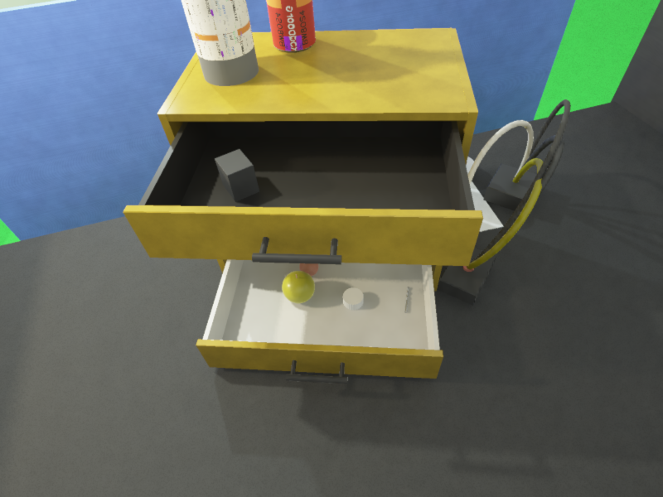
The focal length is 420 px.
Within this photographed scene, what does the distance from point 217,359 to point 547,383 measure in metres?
0.587

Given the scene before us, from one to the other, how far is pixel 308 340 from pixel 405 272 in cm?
25.5

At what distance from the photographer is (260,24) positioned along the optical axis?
3.769 feet

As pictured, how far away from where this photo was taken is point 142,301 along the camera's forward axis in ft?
2.980

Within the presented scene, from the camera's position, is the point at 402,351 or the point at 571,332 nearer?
the point at 402,351

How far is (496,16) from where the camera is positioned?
133.4 centimetres

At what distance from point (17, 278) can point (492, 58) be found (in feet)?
5.045

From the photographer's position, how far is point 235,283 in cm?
89.4

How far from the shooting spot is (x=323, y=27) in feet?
3.950

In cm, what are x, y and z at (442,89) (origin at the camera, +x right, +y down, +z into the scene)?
(16.1, -23.0, 61.0)

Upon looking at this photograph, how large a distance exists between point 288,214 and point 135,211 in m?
0.183

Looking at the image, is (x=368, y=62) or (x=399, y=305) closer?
(x=368, y=62)

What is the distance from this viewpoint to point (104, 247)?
101.8 cm

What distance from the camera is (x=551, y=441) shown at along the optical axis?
0.682 metres

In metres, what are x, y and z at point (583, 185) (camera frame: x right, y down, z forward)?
(0.638, -0.159, 1.070)

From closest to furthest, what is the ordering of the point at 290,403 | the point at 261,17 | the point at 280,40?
the point at 280,40, the point at 290,403, the point at 261,17

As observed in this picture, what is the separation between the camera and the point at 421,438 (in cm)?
69.6
